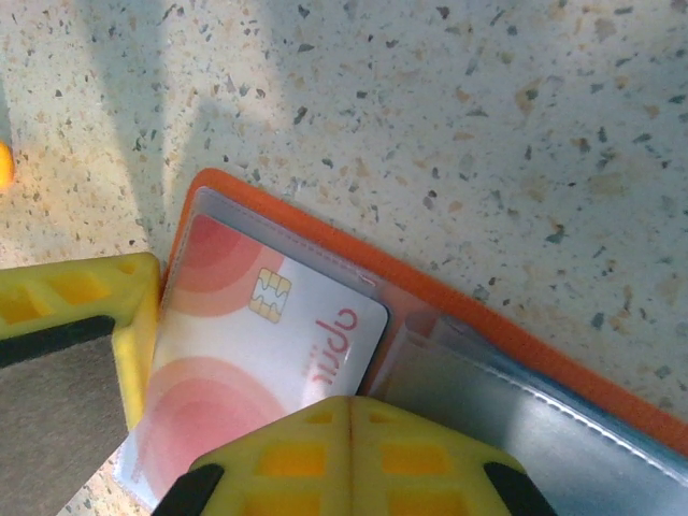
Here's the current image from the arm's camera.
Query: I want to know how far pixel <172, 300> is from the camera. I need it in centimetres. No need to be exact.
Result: about 11 centimetres
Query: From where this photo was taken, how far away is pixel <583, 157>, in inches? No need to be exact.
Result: about 3 inches
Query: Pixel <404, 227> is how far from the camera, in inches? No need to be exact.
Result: about 3 inches
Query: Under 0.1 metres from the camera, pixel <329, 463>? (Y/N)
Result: Y
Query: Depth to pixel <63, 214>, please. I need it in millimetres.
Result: about 134 millimetres
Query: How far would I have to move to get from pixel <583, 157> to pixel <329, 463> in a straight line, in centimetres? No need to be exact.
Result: about 7 centimetres
